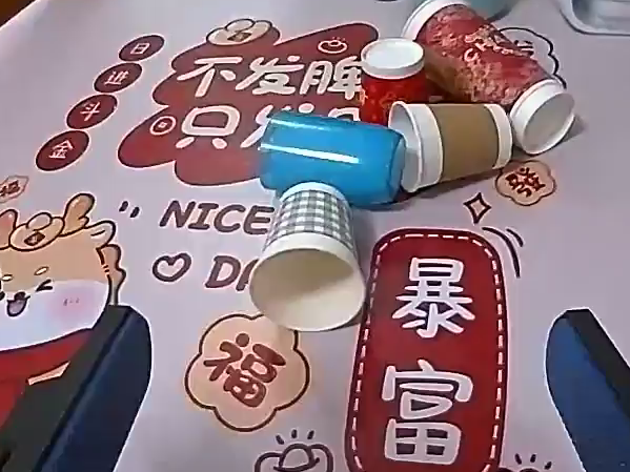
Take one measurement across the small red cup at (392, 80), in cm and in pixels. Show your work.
Real size ≈ 5.6 cm
Endpoints: (362, 80), (428, 80)
Apparent size = 428 - 362 = 66 px
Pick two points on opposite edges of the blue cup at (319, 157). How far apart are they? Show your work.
Real size ≈ 10.9 cm
Endpoints: (259, 147), (401, 171)
Apparent size = √((401 - 259)² + (171 - 147)²) = 144 px
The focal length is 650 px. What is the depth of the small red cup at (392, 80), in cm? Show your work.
Depth = focal length · real size / apparent size = 650 · 5.6 / 66 = 55.2 cm
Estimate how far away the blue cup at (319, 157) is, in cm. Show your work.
Depth = focal length · real size / apparent size = 650 · 10.9 / 144 = 49.2 cm
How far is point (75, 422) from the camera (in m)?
0.081
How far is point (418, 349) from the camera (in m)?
0.402
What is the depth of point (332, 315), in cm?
42.0
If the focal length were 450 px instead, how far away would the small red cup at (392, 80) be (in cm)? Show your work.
Depth = focal length · real size / apparent size = 450 · 5.6 / 66 = 38.2 cm
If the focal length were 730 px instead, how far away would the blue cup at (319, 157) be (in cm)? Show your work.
Depth = focal length · real size / apparent size = 730 · 10.9 / 144 = 55.3 cm
